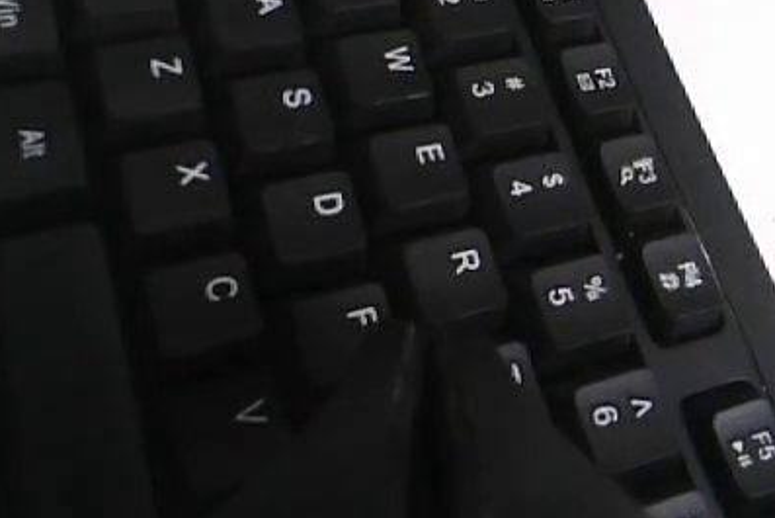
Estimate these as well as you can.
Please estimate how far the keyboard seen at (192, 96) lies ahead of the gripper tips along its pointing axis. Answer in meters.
Approx. 0.045 m.
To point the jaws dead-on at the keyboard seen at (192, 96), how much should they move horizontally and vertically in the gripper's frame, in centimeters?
Left 3.6 cm, then up 3.1 cm.
